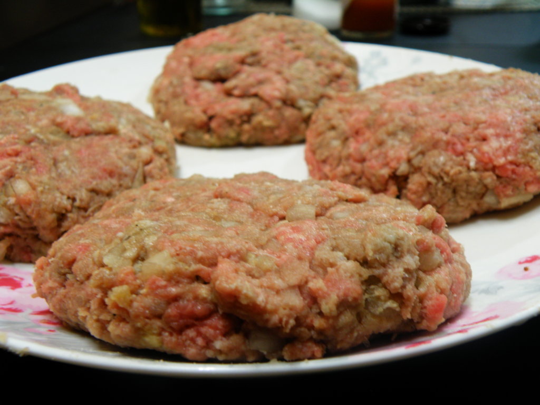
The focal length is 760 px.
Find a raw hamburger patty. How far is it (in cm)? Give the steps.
Location: (254, 270)
Edge pixels: (37, 270), (468, 267)
Size in pixels = √((468 − 37)² + (270 − 267)²) = 431 px
True size ≈ 10.5 cm
Depth = focal length × true size / size in pixels = 760 × 10.5 / 431 = 18.5 cm
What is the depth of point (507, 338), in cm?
21.5
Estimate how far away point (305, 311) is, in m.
0.178
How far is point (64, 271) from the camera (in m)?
0.200
